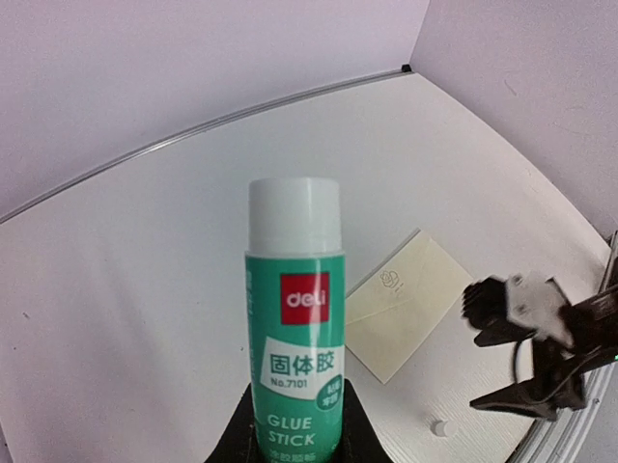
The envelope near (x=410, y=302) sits 41.5 centimeters from the camera.
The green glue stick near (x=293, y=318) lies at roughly 5.5 centimeters from the camera.
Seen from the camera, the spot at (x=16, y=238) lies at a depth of 39.3 centimeters.
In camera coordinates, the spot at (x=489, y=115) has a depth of 74.4 centimeters.
